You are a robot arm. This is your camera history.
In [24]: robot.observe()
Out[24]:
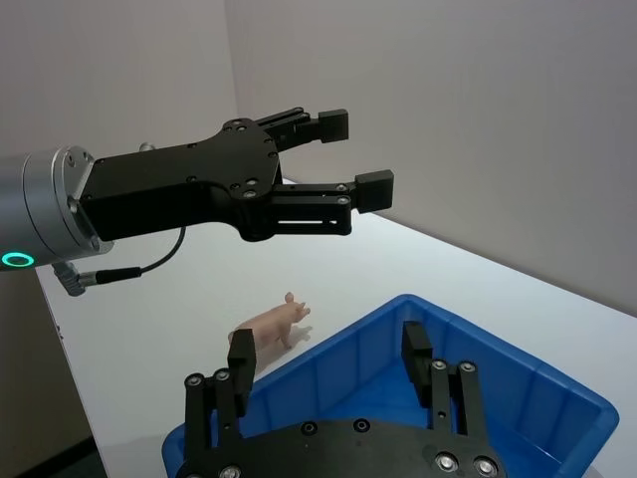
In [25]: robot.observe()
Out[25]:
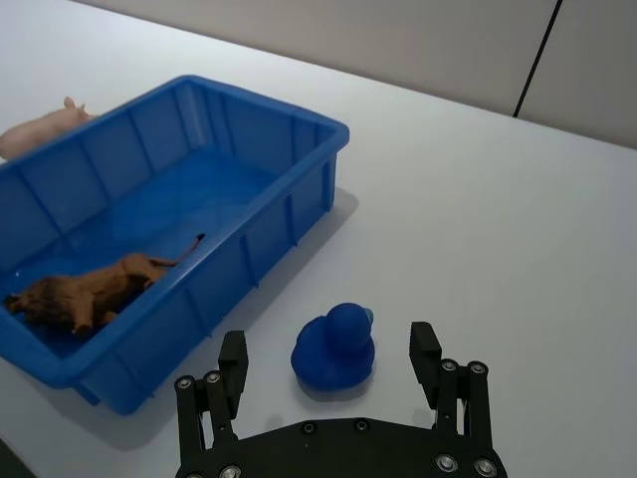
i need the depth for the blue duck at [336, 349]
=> 0.215 m
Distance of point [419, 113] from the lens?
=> 0.447 m
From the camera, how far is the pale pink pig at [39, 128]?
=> 0.342 m
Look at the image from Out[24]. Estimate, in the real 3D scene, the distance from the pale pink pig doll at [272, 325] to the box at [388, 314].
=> 0.113 m
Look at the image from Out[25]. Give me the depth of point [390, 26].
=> 0.461 m
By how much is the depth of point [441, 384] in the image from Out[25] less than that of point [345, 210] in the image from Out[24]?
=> 0.033 m
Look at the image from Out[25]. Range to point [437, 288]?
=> 0.280 m
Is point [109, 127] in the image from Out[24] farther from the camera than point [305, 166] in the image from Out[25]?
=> yes
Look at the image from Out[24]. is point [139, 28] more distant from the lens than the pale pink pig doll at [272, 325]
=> yes
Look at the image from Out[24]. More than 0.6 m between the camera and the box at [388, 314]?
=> no
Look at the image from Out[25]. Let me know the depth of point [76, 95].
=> 0.482 m
